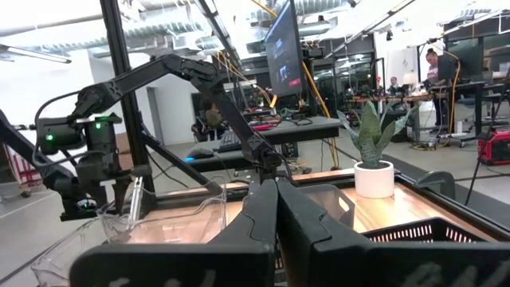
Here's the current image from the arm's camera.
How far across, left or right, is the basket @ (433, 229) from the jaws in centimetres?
right by 28.3
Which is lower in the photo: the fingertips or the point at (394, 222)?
the point at (394, 222)
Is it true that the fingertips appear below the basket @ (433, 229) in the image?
no
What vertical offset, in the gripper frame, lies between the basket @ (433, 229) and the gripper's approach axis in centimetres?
down by 22.1
